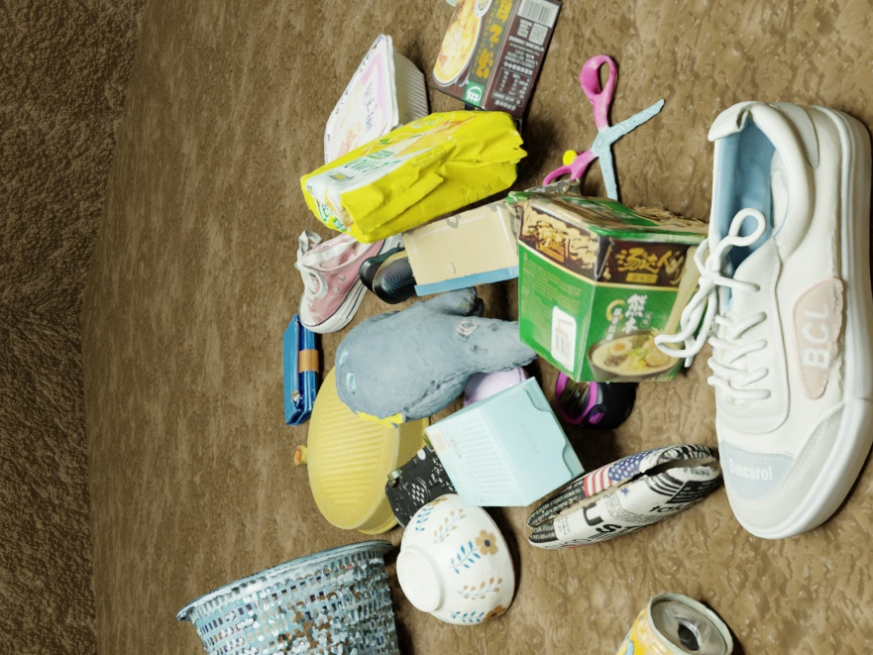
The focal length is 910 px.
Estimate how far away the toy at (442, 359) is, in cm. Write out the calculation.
Endpoints: (351, 411), (516, 322)
Physical size ≈ 16.5 cm
Size in pixels = √((516 - 351)² + (411 - 322)²) = 187 px
Depth = focal length × physical size / size in pixels = 910 × 16.5 / 187 = 80.3 cm
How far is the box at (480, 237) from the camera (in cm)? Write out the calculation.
Endpoints: (404, 248), (578, 191)
Physical size ≈ 15.0 cm
Size in pixels = √((578 - 404)² + (248 - 191)²) = 183 px
Depth = focal length × physical size / size in pixels = 910 × 15.0 / 183 = 74.6 cm
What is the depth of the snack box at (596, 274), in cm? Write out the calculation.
Endpoints: (518, 286), (697, 286)
Physical size ≈ 11.7 cm
Size in pixels = 697 - 518 = 179 px
Depth = focal length × physical size / size in pixels = 910 × 11.7 / 179 = 59.5 cm
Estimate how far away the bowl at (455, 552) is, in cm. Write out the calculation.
Endpoints: (456, 494), (456, 625)
Physical size ≈ 11.1 cm
Size in pixels = 625 - 494 = 131 px
Depth = focal length × physical size / size in pixels = 910 × 11.1 / 131 = 77.1 cm
